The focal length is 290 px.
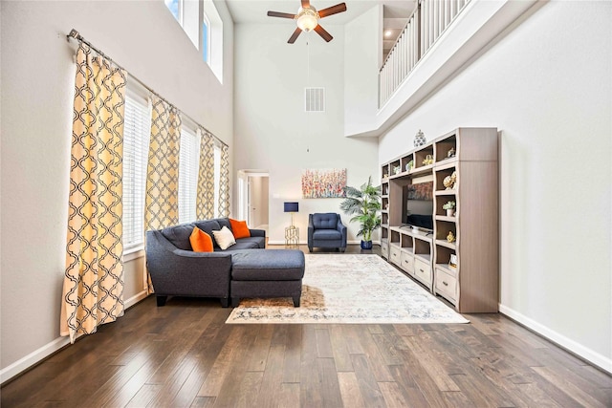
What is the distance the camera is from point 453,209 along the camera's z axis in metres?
3.26

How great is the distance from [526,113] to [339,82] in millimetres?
5711

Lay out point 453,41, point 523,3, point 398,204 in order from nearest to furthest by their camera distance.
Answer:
1. point 523,3
2. point 453,41
3. point 398,204

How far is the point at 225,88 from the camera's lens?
686 centimetres

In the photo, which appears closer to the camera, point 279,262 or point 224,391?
point 224,391

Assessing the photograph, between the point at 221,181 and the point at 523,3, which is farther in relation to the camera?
the point at 221,181

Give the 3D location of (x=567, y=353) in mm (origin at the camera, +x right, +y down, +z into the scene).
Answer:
(1919, 1094, 2135)

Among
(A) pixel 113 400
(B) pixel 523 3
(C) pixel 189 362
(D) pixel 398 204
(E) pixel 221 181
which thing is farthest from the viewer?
(E) pixel 221 181

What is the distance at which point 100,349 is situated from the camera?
219 cm

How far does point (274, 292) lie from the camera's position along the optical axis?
3.04m

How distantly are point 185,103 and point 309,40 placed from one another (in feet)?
15.0

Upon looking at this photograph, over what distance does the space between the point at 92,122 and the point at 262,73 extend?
609 cm

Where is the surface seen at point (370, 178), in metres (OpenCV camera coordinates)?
(1.63, -0.65, 7.33)

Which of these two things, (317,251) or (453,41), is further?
(317,251)

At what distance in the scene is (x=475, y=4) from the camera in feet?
9.68

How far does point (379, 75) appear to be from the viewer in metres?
6.86

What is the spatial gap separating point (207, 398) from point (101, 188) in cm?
195

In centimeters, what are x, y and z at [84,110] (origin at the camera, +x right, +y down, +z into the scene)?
(-177, -75, 233)

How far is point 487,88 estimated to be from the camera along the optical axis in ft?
10.5

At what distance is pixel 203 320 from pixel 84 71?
7.76 ft

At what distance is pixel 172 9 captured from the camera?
462cm

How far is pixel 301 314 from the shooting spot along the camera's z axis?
2855 millimetres

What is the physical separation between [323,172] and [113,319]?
19.3 ft
